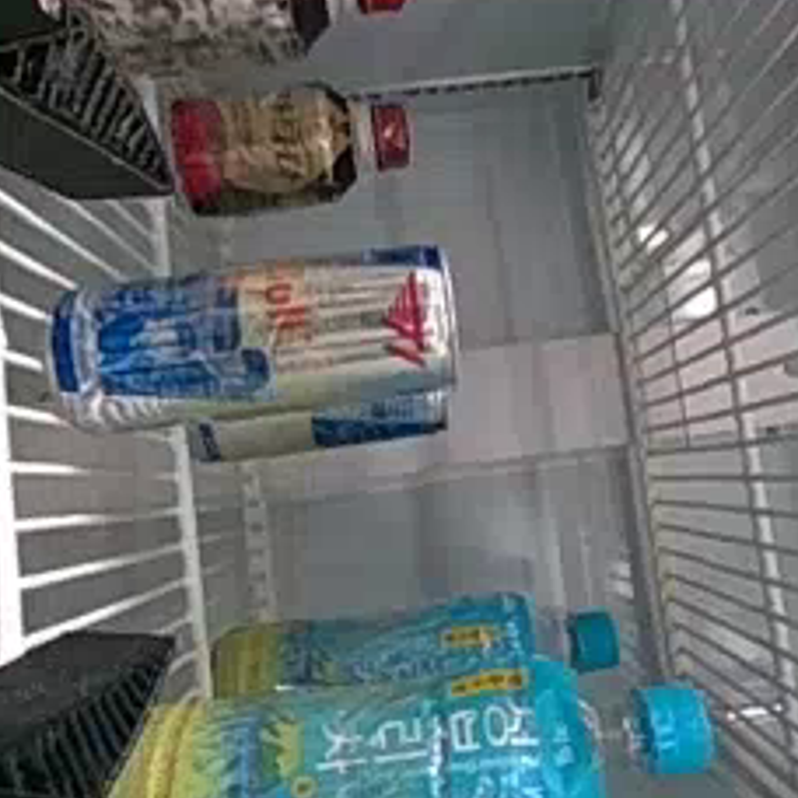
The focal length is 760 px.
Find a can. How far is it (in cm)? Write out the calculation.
Pixel: (285, 337)
Edges: (51, 364), (454, 317)
Size in the image = sqrt((454 - 51)^2 + (364 - 317)^2) = 406 px
Actual size: about 13.1 cm
Depth = focal length * actual size / size in the image = 760 * 13.1 / 406 = 24.5 cm
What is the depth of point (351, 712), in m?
0.259
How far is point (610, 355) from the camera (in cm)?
55.4
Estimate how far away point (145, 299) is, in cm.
24.8
